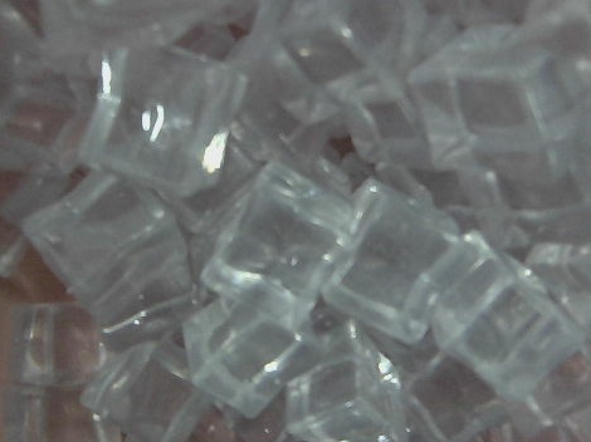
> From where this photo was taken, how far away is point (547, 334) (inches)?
4.9
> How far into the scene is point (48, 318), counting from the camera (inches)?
5.6
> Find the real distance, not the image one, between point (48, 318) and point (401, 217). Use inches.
3.5
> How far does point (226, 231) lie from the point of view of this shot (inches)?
4.9
